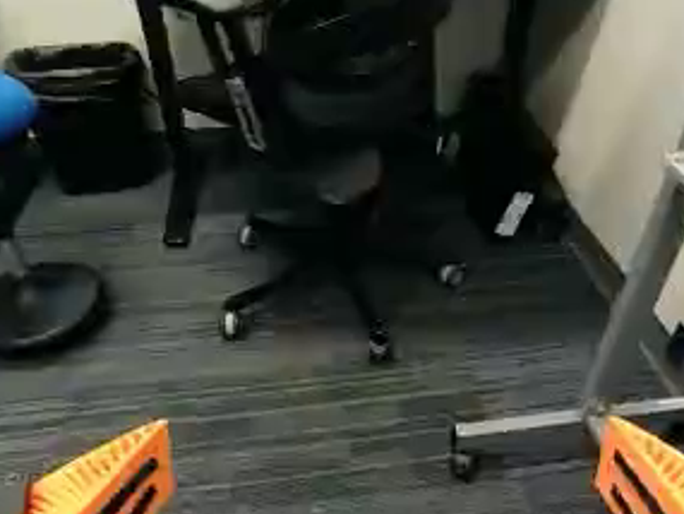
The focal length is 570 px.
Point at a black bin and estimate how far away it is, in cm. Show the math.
Pixel: (92, 123)
Edge pixels: (71, 47), (98, 191)
Apparent span = √((98 - 71)² + (191 - 47)²) = 147 px
Real span ≈ 44.5 cm
Distance = focal length × real span / apparent span = 570 × 44.5 / 147 = 172.6 cm
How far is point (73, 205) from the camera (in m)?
1.848
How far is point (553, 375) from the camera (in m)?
1.329
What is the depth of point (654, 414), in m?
1.121
